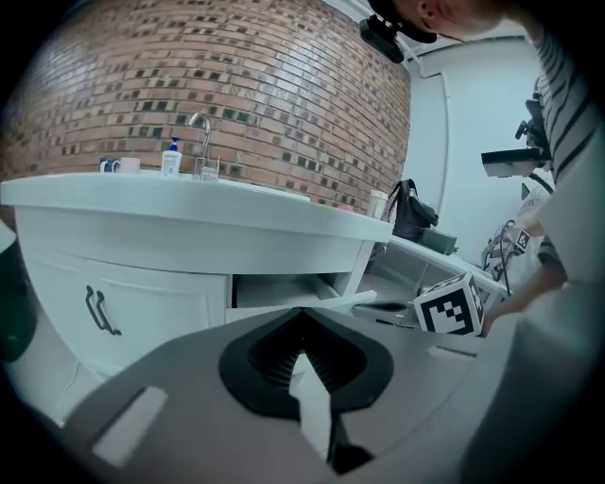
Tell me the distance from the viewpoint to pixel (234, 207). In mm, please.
165 millimeters

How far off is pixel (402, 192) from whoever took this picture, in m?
0.660 meters

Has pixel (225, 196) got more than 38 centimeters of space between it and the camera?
No

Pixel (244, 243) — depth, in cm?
21.4 centimeters

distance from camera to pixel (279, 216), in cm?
19.4 centimeters

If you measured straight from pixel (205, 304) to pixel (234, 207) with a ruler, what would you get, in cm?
19.6 centimeters

